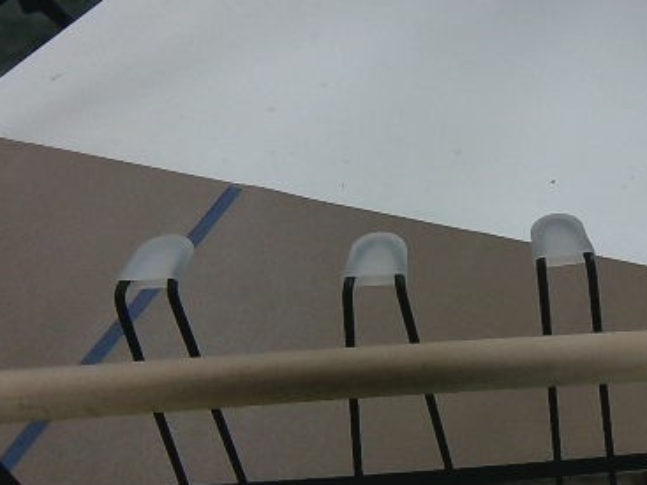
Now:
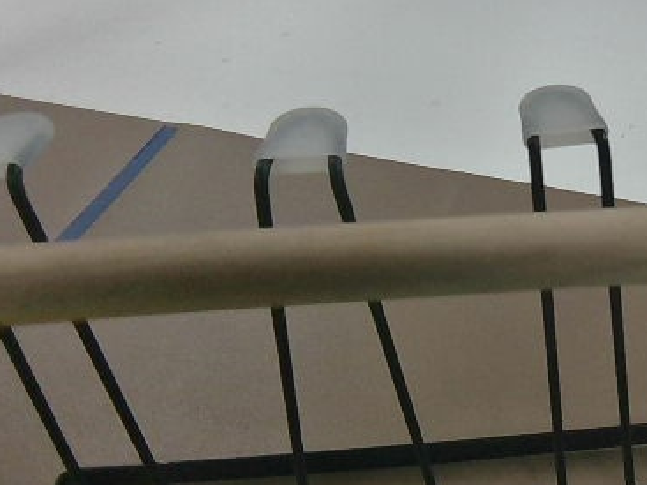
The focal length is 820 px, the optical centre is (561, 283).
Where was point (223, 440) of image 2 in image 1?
[290, 462]
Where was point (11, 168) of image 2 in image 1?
[170, 281]
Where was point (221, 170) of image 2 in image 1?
[281, 226]
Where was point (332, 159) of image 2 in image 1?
[398, 277]
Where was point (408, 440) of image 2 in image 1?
[440, 466]
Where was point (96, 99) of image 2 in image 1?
[157, 145]
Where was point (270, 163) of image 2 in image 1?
[353, 279]
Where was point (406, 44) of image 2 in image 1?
[432, 97]
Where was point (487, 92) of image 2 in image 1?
[504, 143]
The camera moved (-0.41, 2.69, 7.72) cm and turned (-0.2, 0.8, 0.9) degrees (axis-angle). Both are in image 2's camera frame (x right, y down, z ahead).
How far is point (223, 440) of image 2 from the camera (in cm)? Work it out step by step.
Same point in image 1: (290, 462)
Lens distortion: small
With the camera's turn undone = (290, 462) rotated by (0.2, -0.8, -0.9) degrees = (280, 464)
Shift in x = 280 - 223 = 57 px
Pixels from centre = 280 - 561 = -281 px
Depth = (focal length × move right - pixels from centre × move ahead) / shift = (820 × (-0.41) - (-281) × 7.72) / 57 = (-336.2 - (-2169.32)) / 57 = 1833.12 / 57 = 32.2 cm
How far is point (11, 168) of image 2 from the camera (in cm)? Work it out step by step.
Same point in image 1: (170, 281)
Lens distortion: small
With the camera's turn undone = (170, 281) rotated by (0.2, -0.8, -0.9) degrees = (156, 284)
Shift in x = 156 - 11 = 145 px
Pixels from centre = 156 - 561 = -405 px
Depth = (focal length × move right - pixels from centre × move ahead) / shift = (820 × (-0.41) - (-405) × 7.72) / 145 = (-336.2 - (-3126.6)) / 145 = 2790.4 / 145 = 19.2 cm
